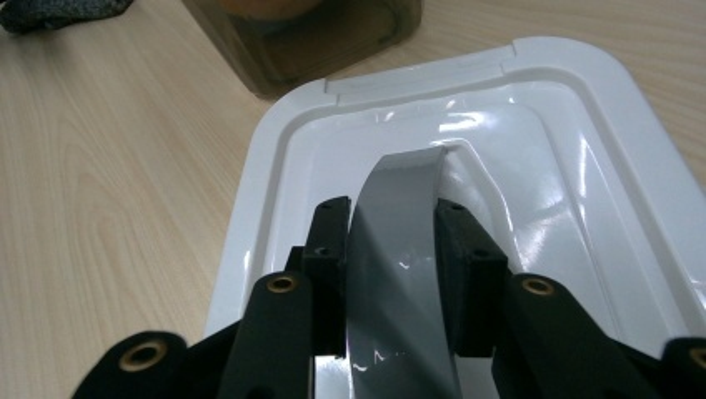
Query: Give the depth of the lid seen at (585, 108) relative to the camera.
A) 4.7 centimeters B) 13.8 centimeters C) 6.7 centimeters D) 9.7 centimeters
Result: B
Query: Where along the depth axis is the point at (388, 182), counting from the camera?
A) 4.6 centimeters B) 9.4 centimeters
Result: B
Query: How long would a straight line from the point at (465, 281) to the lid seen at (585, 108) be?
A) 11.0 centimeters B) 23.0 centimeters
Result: A
